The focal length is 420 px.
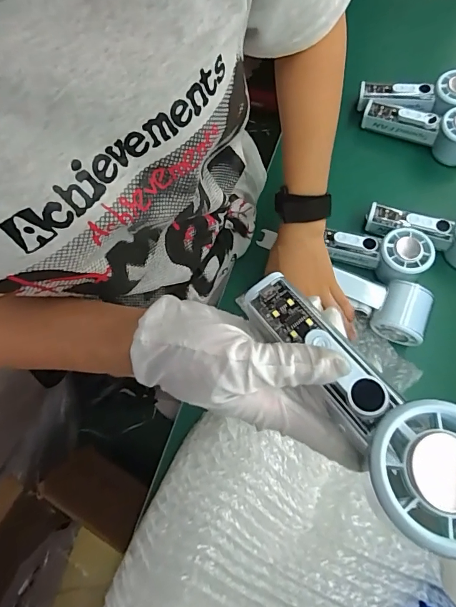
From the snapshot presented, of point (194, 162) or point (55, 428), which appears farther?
point (55, 428)

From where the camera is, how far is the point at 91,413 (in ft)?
4.034

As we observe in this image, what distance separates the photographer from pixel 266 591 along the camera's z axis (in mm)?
383

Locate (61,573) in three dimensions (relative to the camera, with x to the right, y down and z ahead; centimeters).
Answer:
(-36.3, 57.5, 101.8)

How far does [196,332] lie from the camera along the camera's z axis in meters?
0.218

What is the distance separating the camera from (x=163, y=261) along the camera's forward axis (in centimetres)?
32.8

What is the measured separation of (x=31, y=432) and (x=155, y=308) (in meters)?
1.009

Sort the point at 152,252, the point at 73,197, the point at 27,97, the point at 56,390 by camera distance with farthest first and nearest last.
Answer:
the point at 56,390, the point at 152,252, the point at 73,197, the point at 27,97

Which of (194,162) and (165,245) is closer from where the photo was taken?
(194,162)

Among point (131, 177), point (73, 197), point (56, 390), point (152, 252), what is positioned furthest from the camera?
point (56, 390)

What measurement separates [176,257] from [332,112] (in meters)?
0.210

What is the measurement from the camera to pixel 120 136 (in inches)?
7.79

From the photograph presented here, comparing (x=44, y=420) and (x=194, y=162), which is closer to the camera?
(x=194, y=162)

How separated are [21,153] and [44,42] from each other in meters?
0.048

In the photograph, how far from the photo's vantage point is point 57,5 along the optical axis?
0.161 m

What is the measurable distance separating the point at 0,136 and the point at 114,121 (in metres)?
0.050

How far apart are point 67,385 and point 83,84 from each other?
3.472 feet

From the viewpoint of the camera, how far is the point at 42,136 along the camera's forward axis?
0.176m

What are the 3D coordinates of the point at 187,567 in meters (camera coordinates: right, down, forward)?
(-0.033, 0.214, 0.384)

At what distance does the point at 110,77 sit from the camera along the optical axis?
17.8 cm

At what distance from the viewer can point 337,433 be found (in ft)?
0.776

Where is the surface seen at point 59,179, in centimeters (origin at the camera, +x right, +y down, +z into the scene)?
(-7.9, -5.9, 19.0)

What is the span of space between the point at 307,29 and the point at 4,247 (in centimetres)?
29.7
